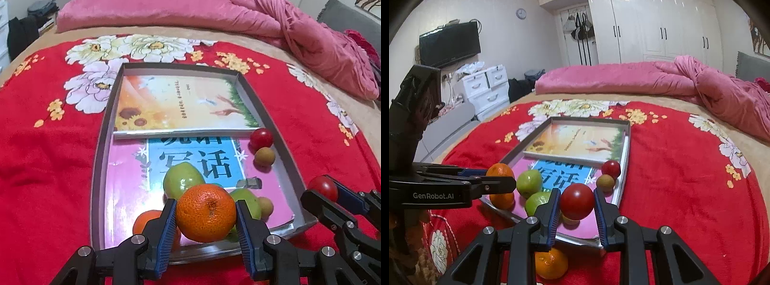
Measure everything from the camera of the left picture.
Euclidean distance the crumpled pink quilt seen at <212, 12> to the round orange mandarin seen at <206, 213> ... 70 centimeters.
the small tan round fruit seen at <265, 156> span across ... 3 centimeters.
